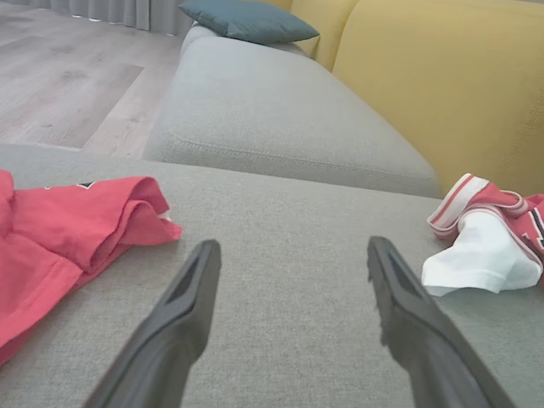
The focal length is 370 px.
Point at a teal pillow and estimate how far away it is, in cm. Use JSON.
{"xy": [249, 20], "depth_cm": 155.6}
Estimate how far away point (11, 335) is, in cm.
18.7
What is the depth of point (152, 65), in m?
2.268
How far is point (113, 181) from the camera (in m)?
0.265
